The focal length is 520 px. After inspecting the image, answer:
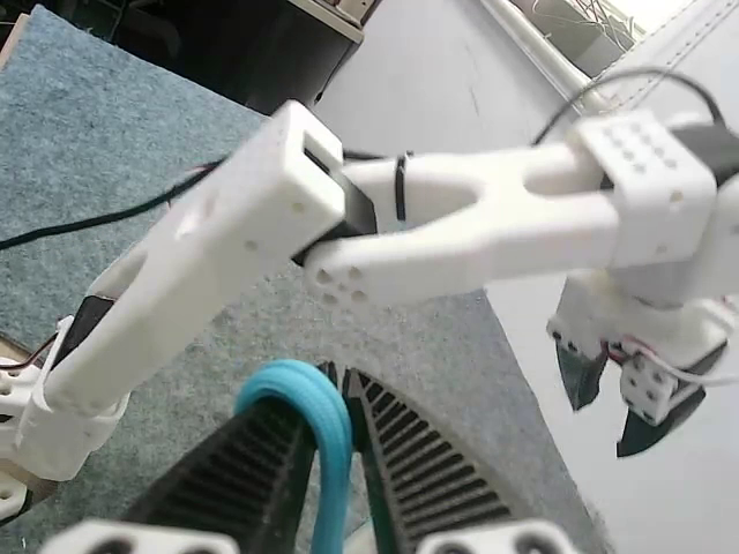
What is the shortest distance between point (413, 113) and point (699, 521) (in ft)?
2.448

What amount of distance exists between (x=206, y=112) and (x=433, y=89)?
47.0cm

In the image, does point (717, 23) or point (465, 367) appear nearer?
point (717, 23)

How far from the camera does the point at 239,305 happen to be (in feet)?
1.443

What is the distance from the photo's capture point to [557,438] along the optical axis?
59.7 cm

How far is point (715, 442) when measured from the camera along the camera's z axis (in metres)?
0.480

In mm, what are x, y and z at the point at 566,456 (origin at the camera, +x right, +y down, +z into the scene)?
(207, 200, 584)

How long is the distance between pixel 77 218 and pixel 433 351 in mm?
355

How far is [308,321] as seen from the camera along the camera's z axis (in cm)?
47.7

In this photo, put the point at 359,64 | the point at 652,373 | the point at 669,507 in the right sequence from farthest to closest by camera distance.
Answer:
the point at 359,64 > the point at 669,507 > the point at 652,373

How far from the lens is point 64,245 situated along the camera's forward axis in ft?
1.232

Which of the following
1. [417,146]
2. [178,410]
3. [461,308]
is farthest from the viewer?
[417,146]

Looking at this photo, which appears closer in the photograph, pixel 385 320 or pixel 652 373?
pixel 652 373

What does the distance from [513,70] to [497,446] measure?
55.5 cm

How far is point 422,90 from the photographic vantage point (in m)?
0.953

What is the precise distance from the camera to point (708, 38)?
0.731ft

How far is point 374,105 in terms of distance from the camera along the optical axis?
1.061m

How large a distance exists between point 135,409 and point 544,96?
0.648 m

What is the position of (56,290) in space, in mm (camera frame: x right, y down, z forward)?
(-218, 8, 351)

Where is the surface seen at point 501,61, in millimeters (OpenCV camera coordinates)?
(187, -336, 812)

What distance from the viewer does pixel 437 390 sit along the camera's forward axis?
526 millimetres

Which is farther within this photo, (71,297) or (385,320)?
(385,320)

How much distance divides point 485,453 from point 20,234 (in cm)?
43.2
